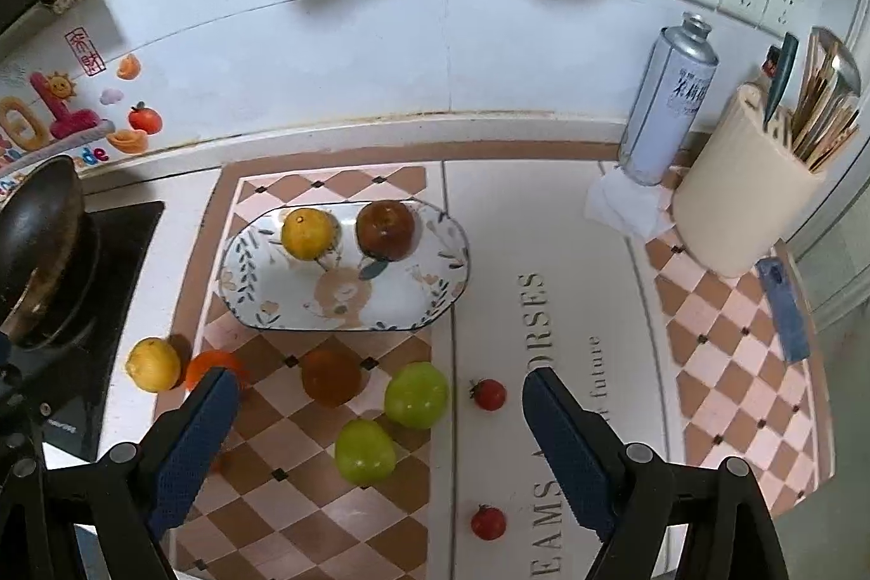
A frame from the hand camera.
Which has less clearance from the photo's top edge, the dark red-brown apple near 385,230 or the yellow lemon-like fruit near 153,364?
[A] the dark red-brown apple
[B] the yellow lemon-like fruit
[A]
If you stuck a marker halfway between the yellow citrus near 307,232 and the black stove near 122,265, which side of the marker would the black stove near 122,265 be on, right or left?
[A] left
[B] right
[A]
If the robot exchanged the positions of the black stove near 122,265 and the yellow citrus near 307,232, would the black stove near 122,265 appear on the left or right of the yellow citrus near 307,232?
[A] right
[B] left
[A]
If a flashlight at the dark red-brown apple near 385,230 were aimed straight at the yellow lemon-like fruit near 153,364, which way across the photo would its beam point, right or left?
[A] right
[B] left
[B]
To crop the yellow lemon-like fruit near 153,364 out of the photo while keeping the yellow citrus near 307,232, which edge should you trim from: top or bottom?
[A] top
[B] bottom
[B]
